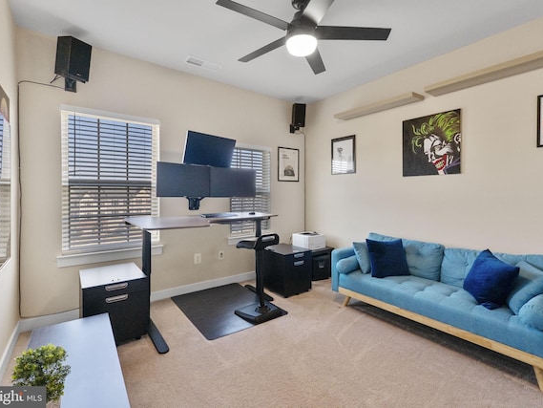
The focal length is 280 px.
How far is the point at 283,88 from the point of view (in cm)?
398

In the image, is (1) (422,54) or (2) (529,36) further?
(1) (422,54)

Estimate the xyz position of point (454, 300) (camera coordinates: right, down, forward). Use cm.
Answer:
(153, 80, 230)

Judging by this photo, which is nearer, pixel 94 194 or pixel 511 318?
pixel 511 318

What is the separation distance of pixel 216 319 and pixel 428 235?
2501 millimetres

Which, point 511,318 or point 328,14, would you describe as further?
point 328,14

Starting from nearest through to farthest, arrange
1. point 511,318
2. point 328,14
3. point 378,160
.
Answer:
point 511,318 → point 328,14 → point 378,160

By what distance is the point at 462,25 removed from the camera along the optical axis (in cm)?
245

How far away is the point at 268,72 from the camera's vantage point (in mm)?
3463

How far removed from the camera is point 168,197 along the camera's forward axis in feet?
10.4

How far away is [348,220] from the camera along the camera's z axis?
4042mm

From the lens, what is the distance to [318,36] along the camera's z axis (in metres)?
2.11

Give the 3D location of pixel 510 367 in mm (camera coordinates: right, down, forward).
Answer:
(1787, 1220, 2035)

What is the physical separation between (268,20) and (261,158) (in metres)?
2.37

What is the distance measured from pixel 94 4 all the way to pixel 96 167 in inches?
57.4

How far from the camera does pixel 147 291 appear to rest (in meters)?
2.58

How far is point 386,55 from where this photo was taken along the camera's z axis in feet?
9.88

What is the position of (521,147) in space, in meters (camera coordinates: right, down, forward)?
(2.27, -0.51, 2.46)

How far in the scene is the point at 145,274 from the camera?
8.91 ft

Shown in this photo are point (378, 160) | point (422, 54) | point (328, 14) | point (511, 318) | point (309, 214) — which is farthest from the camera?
point (309, 214)

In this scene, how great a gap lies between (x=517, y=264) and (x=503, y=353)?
751mm

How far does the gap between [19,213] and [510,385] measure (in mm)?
4115

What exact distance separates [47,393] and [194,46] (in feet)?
9.67
